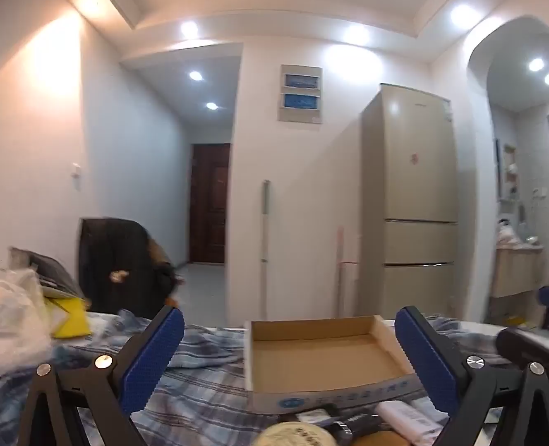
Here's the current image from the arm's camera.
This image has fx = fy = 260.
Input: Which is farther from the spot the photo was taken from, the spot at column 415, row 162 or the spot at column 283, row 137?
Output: spot at column 283, row 137
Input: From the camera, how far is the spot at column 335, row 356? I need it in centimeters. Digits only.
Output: 36
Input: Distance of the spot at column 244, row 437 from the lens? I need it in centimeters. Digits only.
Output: 19
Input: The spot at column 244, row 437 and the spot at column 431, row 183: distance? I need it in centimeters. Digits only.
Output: 148
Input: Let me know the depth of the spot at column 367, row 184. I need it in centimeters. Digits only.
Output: 161
